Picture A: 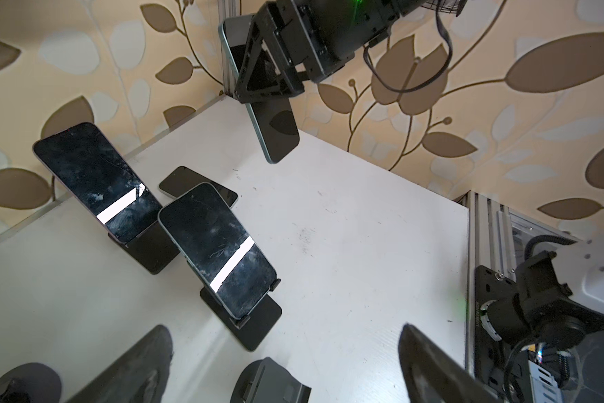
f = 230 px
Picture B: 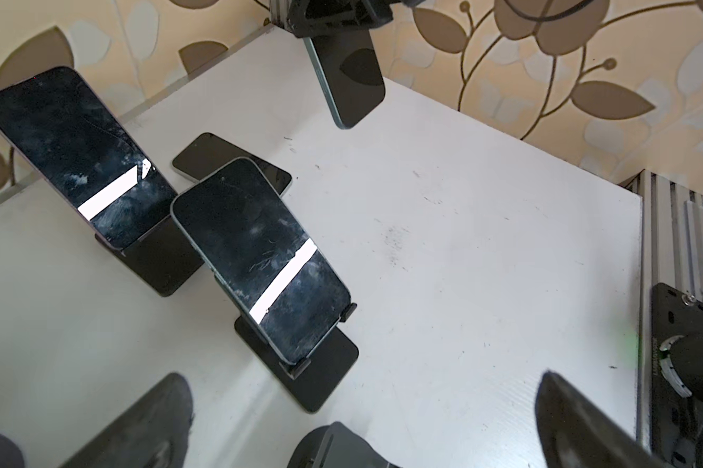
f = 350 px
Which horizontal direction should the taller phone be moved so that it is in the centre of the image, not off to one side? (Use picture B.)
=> right
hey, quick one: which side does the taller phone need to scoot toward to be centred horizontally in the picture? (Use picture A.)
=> right
